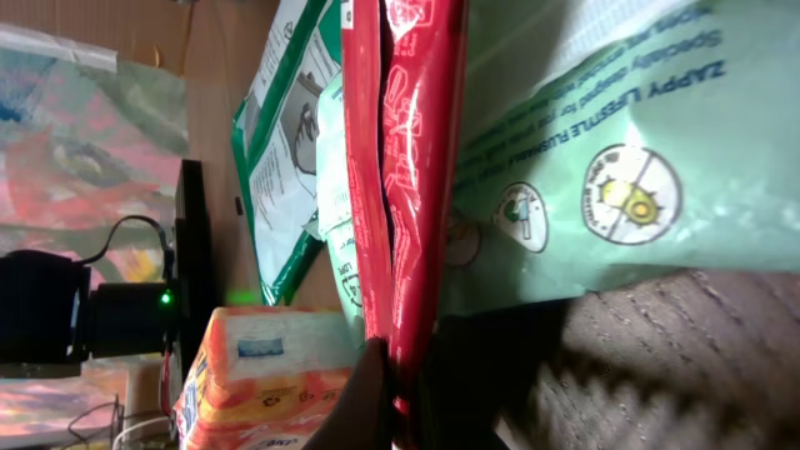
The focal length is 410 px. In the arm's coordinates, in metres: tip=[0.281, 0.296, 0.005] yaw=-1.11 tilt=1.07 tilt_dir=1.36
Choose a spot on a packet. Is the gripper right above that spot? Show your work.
Packet: pixel (276, 130)
Where the gripper would land: (446, 364)
Offset right in the image ≈ -0.097 m
Offset up in the image ≈ 0.090 m
Image right, in the arm's axes = (cos(yaw), sin(yaw)) = (cos(-1.11), sin(-1.11)) = (0.445, -0.896)
Image up, in the arm's axes = (-sin(yaw), cos(yaw)) = (0.896, 0.445)
Move = offset right × image right + offset up × image up = -0.097 × (0.445, -0.896) + 0.090 × (0.896, 0.445) = (0.037, 0.127) m
Goal = tip + move = (0.281, 0.296) + (0.037, 0.127) = (0.318, 0.423) m
Distance to move = √(0.037² + 0.127²) = 0.132 m
Lined up (within 0.02 m)? 0.132 ≥ 0.02, so no
